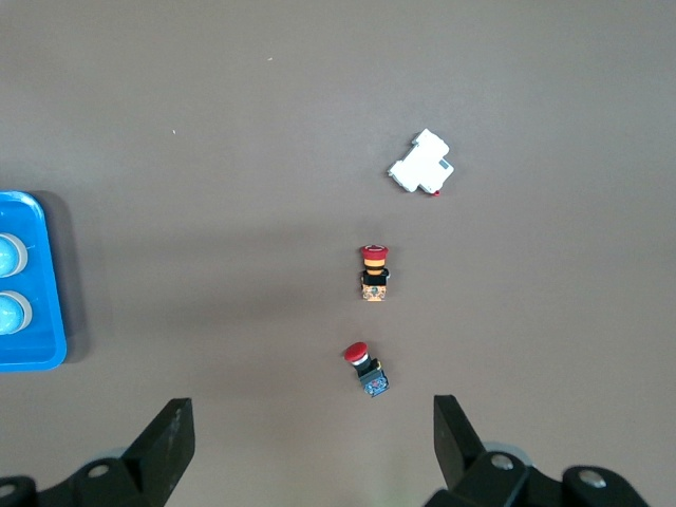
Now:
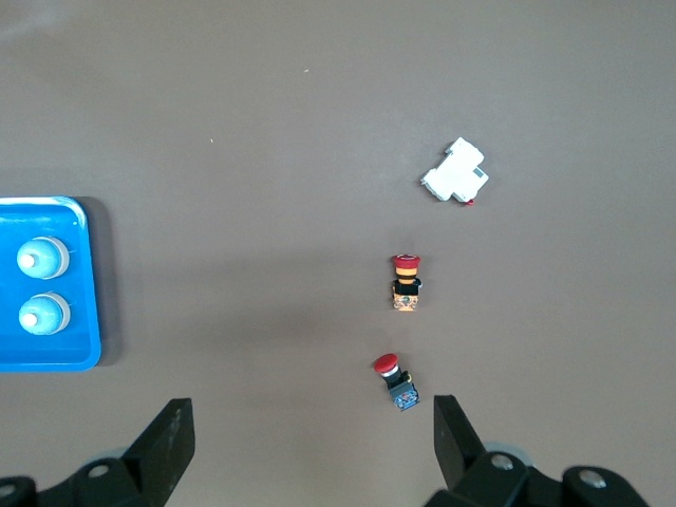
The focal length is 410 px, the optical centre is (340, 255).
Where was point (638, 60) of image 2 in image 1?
[597, 52]
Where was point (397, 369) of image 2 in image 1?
[367, 357]
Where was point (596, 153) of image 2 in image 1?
[557, 144]
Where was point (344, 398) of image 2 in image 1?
[316, 387]
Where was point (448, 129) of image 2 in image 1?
[414, 120]
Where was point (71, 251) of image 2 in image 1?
[29, 247]
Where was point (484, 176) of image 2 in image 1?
[449, 168]
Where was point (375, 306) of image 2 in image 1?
[344, 297]
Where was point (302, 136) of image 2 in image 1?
[267, 127]
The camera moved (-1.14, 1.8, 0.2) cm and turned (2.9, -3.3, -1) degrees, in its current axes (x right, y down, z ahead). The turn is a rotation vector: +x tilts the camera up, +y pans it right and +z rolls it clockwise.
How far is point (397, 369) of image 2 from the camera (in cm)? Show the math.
Same point in image 1: (367, 357)
Lens distortion: small
Corrected for the turn = (367, 357) rotated by (-2.9, 3.3, 1) degrees = (389, 381)
Parallax in y = 381 - 369 = 12 px
Pixels from centre = 381 - 255 = 126 px
Depth = (focal length * move down - pixels from centre * move ahead) / parallax = (410 * 1.8 - 126 * 0.2) / 12 = (738 - 25.2) / 12 = 712.8 / 12 = 59.4 cm
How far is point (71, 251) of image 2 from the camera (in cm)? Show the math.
Same point in image 1: (29, 247)
Lens distortion: small
Corrected for the turn = (29, 247) rotated by (-2.9, 3.3, 1) degrees = (65, 263)
Parallax in y = 263 - 251 = 12 px
Pixels from centre = 263 - 255 = 8 px
Depth = (focal length * move down - pixels from centre * move ahead) / parallax = (410 * 1.8 - 8 * 0.2) / 12 = (738 - 1.6) / 12 = 736.4 / 12 = 61.4 cm
